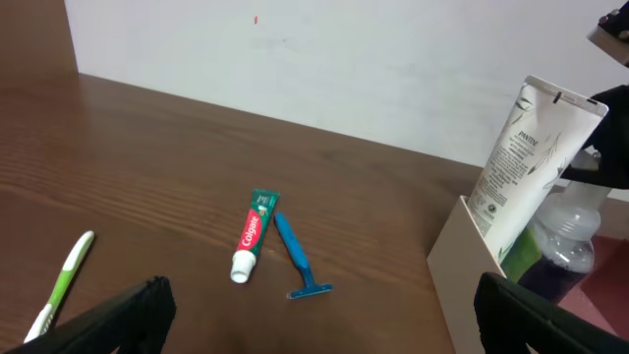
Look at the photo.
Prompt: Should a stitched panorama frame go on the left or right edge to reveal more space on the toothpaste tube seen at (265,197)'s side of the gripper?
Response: left

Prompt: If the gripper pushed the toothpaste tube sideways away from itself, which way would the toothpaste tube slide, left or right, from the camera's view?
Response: left

